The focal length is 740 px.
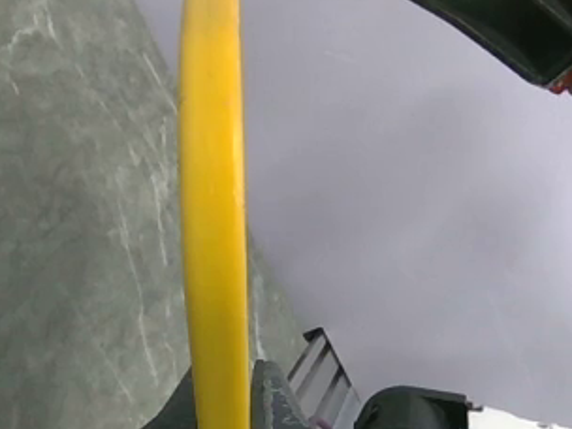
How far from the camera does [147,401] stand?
434mm

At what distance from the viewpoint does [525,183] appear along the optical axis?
2.277ft

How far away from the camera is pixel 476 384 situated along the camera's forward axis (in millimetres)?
744

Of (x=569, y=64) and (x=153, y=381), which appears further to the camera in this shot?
(x=153, y=381)

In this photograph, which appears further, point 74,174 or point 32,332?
point 74,174

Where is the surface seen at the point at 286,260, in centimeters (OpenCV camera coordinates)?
(0.1, 4.8, 75.8)

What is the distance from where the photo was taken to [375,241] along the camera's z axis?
735 mm

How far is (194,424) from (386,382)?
68.8 centimetres

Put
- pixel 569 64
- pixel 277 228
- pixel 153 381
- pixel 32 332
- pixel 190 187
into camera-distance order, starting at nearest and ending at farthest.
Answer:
pixel 190 187 < pixel 569 64 < pixel 32 332 < pixel 153 381 < pixel 277 228

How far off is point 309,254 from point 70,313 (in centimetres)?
37.6

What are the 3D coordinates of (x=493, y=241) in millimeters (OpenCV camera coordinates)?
(200, 27, 711)

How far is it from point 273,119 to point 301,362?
0.24 metres

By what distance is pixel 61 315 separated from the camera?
398mm

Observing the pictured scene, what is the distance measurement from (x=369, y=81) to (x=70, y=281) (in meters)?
0.39

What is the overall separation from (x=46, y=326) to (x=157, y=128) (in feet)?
0.89

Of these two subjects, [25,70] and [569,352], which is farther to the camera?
[569,352]

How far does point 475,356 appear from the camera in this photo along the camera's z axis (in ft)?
2.42

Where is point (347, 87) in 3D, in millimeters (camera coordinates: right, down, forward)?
(57, -118, 711)

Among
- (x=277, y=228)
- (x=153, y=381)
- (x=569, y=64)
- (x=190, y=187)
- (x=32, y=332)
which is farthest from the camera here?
(x=277, y=228)

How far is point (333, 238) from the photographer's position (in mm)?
743

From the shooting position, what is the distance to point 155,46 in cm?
69.8

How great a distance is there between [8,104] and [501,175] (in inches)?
17.58

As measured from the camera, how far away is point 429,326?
2.432ft
